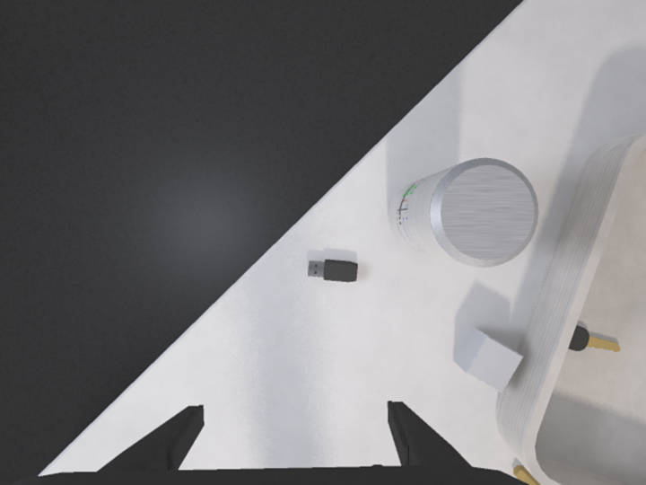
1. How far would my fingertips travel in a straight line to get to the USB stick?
approximately 0.214 meters
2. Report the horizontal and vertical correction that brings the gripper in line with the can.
right 0.076 meters; up 0.059 meters
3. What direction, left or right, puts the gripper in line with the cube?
right
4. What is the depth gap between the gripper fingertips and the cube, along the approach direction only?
approximately 0.193 meters
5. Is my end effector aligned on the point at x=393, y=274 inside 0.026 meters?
no
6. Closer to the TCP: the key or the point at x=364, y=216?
the point at x=364, y=216
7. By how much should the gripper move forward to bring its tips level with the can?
approximately 0.089 meters
